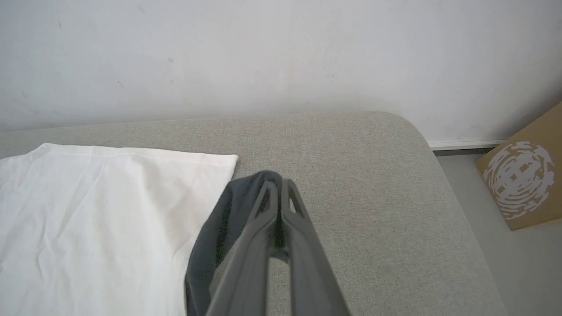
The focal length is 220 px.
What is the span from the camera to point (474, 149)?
27.93 inches

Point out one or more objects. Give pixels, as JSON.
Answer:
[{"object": "cardboard box", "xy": [523, 184]}]

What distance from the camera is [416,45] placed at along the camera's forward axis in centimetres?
38.6

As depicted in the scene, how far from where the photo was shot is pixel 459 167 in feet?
2.333

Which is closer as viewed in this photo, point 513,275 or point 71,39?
point 71,39

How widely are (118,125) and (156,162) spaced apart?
135 mm

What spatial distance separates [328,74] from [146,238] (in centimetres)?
41.3

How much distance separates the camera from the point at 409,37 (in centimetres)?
37.2

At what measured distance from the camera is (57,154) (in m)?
0.334

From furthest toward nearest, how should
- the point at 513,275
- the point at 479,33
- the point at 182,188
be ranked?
1. the point at 513,275
2. the point at 479,33
3. the point at 182,188

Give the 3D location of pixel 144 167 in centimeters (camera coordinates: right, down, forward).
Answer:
(-20.2, 1.6, 32.6)

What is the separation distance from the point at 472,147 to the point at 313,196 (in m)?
0.719

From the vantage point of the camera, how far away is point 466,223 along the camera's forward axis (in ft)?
0.960

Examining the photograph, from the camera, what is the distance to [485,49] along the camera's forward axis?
39.3cm

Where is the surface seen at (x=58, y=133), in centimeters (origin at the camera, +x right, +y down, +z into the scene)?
(-40.2, -4.5, 38.4)

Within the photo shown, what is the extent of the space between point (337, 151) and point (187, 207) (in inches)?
9.28

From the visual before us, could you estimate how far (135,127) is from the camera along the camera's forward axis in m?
0.387

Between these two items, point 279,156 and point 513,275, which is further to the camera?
point 513,275
